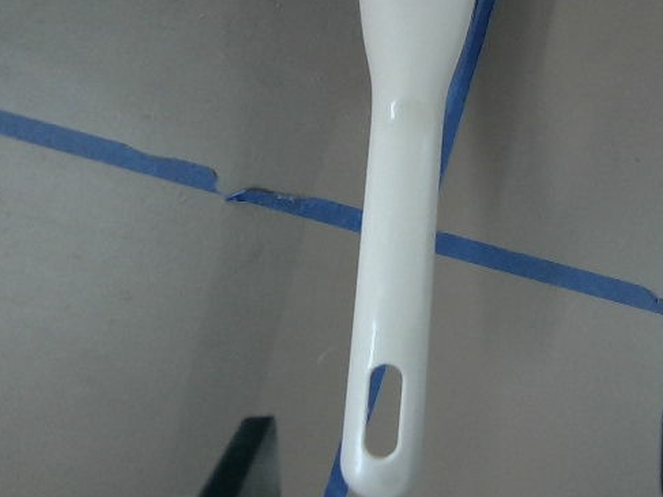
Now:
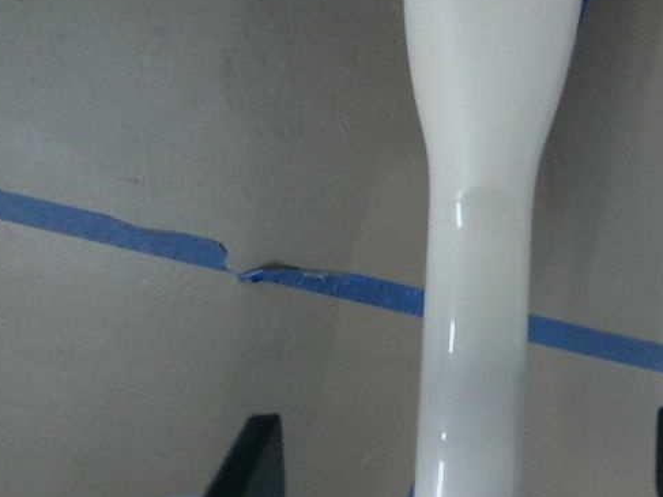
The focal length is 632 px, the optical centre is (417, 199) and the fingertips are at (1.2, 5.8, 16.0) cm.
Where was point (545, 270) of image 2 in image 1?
[467, 199]
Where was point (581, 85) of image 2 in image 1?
[495, 53]
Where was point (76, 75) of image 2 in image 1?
[108, 31]
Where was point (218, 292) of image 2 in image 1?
[209, 209]
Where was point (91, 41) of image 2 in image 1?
[123, 5]
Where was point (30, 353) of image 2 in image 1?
[51, 259]
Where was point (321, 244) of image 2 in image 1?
[293, 172]
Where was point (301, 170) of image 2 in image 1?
[279, 113]
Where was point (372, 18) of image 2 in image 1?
out of view
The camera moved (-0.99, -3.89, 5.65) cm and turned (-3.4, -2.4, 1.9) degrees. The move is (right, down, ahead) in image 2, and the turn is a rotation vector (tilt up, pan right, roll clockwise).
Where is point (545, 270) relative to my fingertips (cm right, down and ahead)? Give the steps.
Same point in image 1: (467, 199)
Lens distortion: small
With the camera's turn undone = (467, 199) rotated by (3.4, 2.4, -1.9) degrees = (493, 159)
Shift in y = 159 - 270 = -111 px
Pixels from centre = 159 - 199 = -40 px
Depth = (focal length * move down - pixels from centre * move ahead) / shift = (632 * (-3.89) - (-40) * 5.65) / (-111) = (-2458.48 - (-226)) / (-111) = -2232.48 / (-111) = 20.1 cm
Right of the camera = (x - centre x) * depth / focal length = (545 - 417) * 20.1 / 632 = 4.1 cm
Down from the camera = (y - centre y) * depth / focal length = (270 - 199) * 20.1 / 632 = 2.3 cm
Offset = (right, down, depth) - fingertips = (4.1, 2.3, 20.1) - (1.2, 5.8, 16.0) = (2.9, -3.5, 4.1) cm
Between the fingers? no
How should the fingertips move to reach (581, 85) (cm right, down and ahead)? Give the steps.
Same point in image 1: (495, 53)
Lens distortion: small
With the camera's turn undone = (495, 53) rotated by (3.4, 2.4, -1.9) degrees = (518, 9)
Shift in y = 9 - 85 = -76 px
Pixels from centre = 9 - 199 = -190 px
Depth = (focal length * move down - pixels from centre * move ahead) / shift = (632 * (-3.89) - (-190) * 5.65) / (-76) = (-2458.48 - (-1073.5)) / (-76) = -1384.98 / (-76) = 18.2 cm
Right of the camera = (x - centre x) * depth / focal length = (581 - 417) * 18.2 / 632 = 4.7 cm
Down from the camera = (y - centre y) * depth / focal length = (85 - 199) * 18.2 / 632 = -3.3 cm
Offset = (right, down, depth) - fingertips = (4.7, -3.3, 18.2) - (1.2, 5.8, 16.0) = (3.5, -9.1, 2.2) cm
Between the fingers? no
